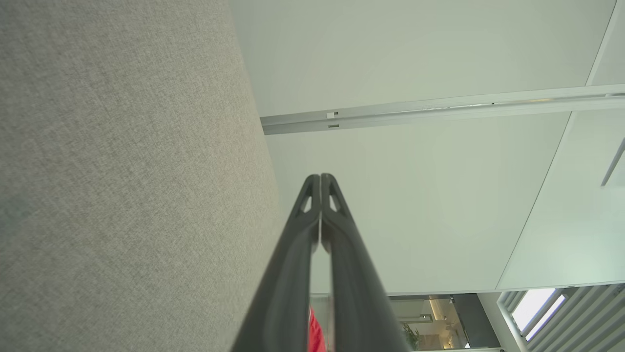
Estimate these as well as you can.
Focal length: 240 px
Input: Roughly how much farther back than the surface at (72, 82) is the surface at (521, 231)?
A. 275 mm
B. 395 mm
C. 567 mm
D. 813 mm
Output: D
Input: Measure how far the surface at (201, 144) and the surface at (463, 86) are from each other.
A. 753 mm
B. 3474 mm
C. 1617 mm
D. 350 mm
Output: A
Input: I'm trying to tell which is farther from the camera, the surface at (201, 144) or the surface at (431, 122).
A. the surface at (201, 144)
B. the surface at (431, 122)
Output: B
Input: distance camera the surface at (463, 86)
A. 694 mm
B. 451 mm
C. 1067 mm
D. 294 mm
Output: A
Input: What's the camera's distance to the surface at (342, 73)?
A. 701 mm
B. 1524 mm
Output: A
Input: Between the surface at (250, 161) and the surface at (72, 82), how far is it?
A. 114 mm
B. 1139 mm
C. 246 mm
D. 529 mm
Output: C
